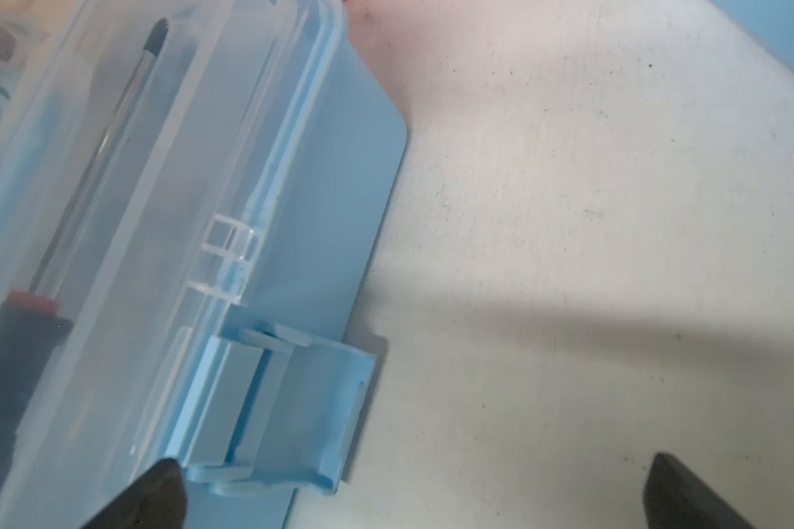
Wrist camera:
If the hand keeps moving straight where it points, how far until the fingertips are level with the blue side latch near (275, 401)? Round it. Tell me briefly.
About 0.05m, forward only.
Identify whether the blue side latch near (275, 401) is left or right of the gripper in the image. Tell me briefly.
My answer: left.
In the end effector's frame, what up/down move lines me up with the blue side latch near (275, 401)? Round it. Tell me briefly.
You'd move 0.03m down.
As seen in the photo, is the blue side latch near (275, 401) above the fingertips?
Yes.
